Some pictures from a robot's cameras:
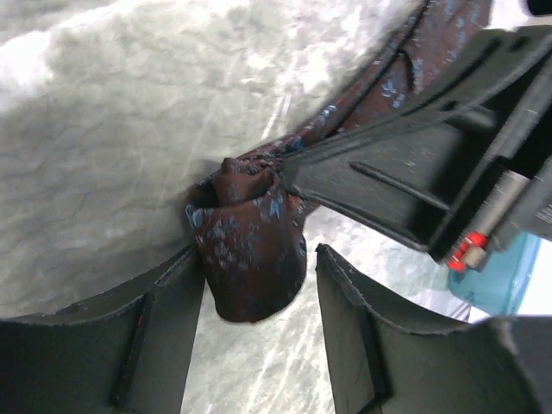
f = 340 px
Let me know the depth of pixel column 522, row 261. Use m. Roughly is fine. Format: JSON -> {"result_m": 0.55}
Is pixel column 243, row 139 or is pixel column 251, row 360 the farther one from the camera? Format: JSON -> {"result": "pixel column 251, row 360"}
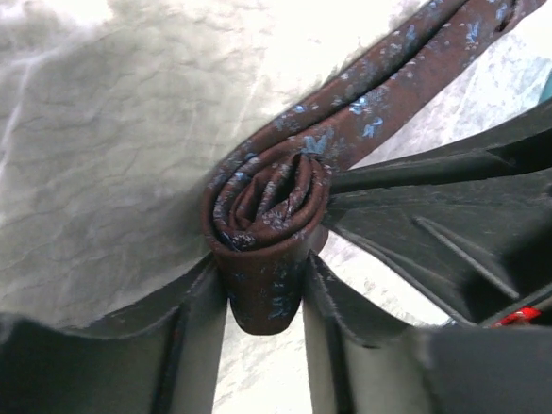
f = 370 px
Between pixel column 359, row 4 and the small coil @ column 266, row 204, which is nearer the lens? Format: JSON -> {"result": "small coil @ column 266, row 204"}
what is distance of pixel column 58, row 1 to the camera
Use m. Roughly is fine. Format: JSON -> {"result_m": 0.09}
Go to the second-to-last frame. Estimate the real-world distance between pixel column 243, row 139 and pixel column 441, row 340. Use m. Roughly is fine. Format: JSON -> {"result_m": 0.13}
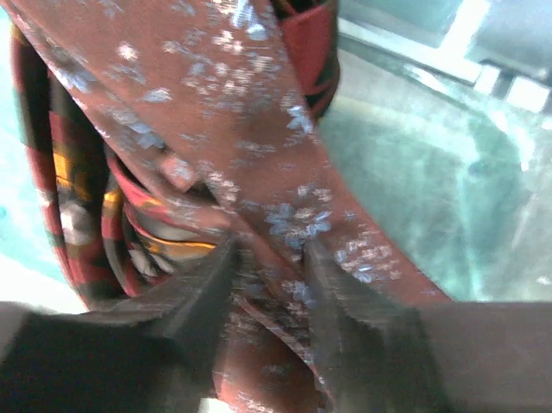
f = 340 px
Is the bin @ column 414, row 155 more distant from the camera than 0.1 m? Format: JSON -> {"result": true}
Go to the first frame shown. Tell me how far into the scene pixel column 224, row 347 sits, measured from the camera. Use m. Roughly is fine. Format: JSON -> {"result_m": 0.18}
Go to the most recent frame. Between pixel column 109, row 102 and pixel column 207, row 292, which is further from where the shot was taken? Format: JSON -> {"result": "pixel column 109, row 102"}
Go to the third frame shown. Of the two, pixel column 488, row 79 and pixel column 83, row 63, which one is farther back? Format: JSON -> {"result": "pixel column 488, row 79"}
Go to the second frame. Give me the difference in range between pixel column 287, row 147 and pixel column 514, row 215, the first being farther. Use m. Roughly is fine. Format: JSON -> {"result_m": 0.03}
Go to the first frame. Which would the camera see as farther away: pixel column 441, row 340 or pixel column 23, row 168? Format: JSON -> {"result": "pixel column 23, row 168"}
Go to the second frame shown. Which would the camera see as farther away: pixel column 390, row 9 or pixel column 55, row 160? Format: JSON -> {"result": "pixel column 390, row 9"}
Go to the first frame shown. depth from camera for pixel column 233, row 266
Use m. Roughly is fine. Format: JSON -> {"result_m": 0.13}
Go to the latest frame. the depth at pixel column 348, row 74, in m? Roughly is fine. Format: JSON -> {"result_m": 0.17}
